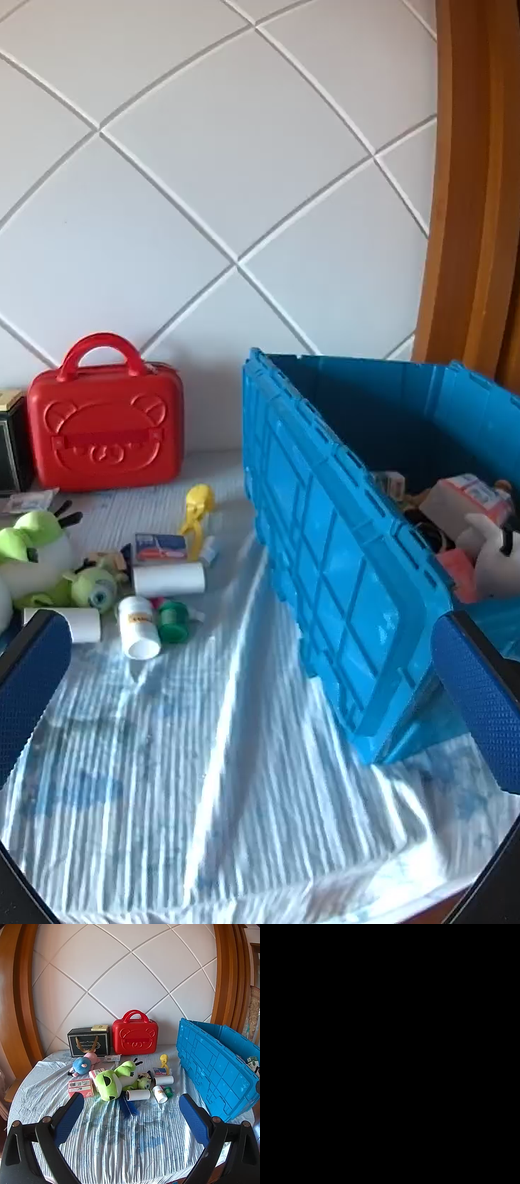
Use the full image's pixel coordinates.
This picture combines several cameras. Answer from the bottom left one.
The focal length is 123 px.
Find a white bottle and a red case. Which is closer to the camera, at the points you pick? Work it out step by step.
White bottle: pixel (160, 1094), depth: about 50.7 cm
Red case: pixel (135, 1036), depth: about 75.2 cm
Depths: 50.7 < 75.2
Closer: white bottle
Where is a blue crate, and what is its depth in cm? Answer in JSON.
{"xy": [210, 1064], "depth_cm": 40.5}
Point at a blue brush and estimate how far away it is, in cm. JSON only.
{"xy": [129, 1107], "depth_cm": 48.0}
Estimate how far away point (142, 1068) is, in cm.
71.8
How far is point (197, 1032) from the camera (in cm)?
48.4
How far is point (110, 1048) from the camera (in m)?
0.810
